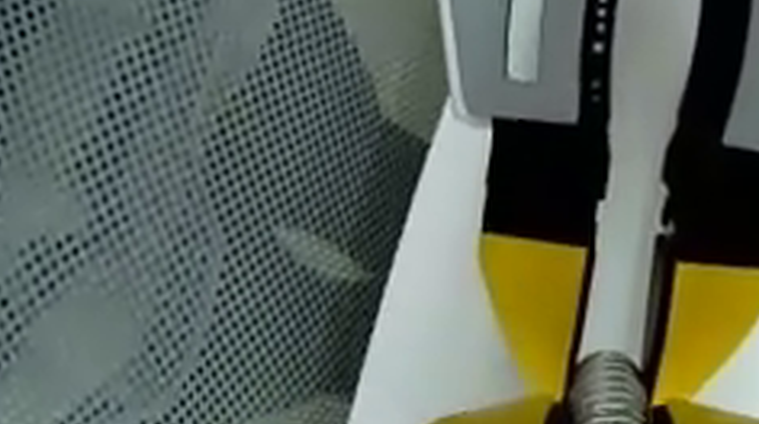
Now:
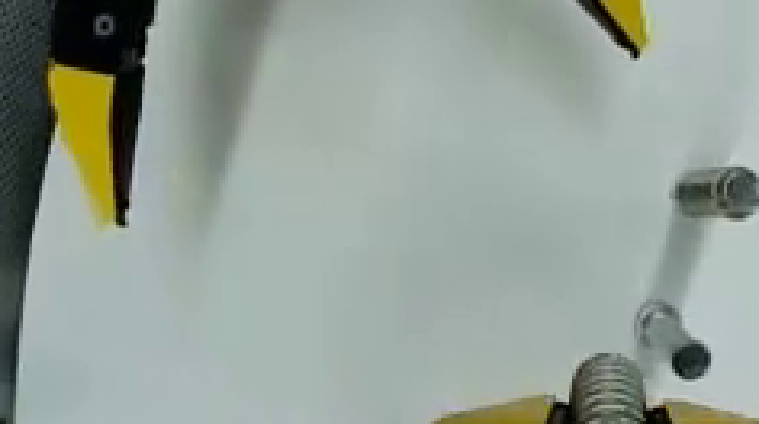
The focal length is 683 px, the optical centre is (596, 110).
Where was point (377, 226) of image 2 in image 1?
out of view
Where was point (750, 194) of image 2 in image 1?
out of view
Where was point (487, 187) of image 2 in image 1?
out of view
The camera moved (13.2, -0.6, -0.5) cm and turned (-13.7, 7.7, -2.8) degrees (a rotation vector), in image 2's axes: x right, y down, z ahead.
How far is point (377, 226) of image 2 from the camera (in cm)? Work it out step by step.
Match in image 1: out of view, so can't triangulate
Estimated depth ≈ 22.8 cm
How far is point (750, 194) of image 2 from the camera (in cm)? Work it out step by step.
Match in image 1: out of view, so can't triangulate
Estimated depth ≈ 18.2 cm
